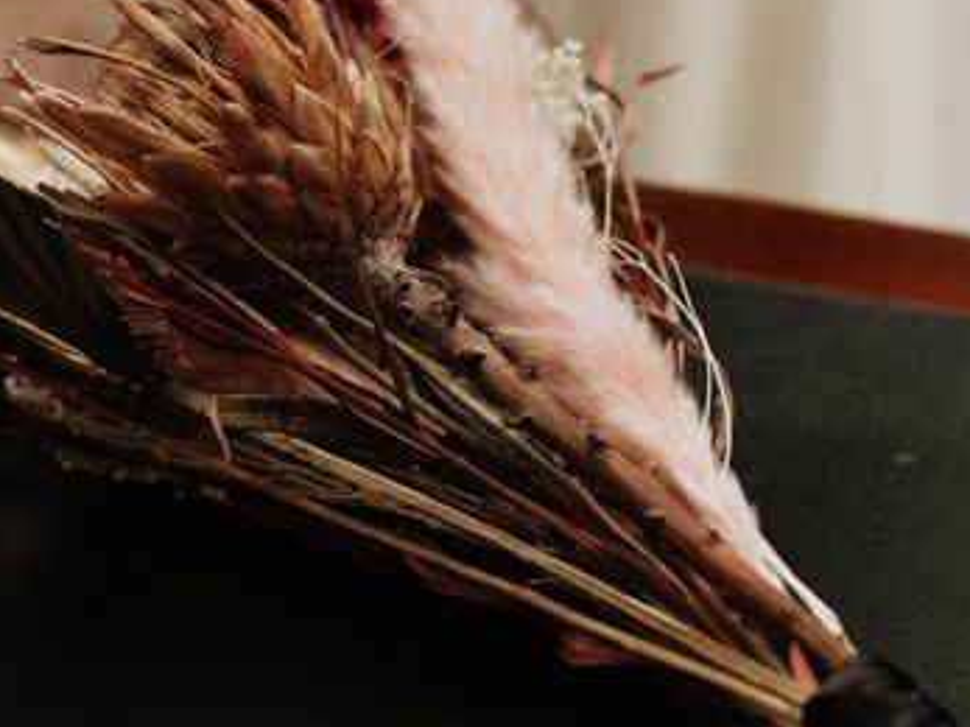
(1) How far apart are the dried protea flower at 236,124 and the cream colored feathery plume at 518,174 in real space, point to point? Round it.
Solution: approximately 2 inches
